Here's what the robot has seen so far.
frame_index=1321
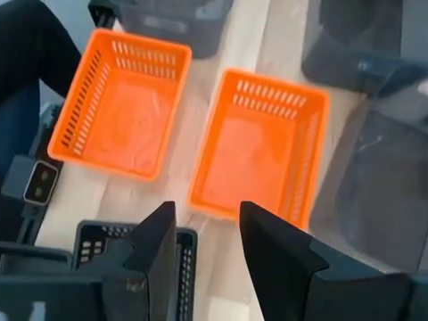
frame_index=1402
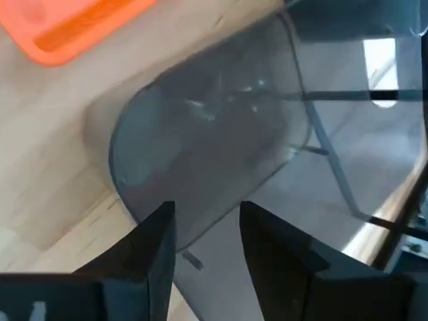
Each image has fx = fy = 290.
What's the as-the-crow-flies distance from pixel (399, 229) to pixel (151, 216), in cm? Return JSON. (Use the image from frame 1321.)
{"value_cm": 34.5}

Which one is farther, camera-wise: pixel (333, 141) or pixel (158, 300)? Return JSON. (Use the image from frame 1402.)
{"value": "pixel (333, 141)"}

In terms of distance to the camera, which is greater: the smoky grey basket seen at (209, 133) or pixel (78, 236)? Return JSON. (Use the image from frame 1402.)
{"value": "smoky grey basket seen at (209, 133)"}

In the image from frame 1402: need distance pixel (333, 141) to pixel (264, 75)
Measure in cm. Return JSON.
{"value_cm": 13.2}

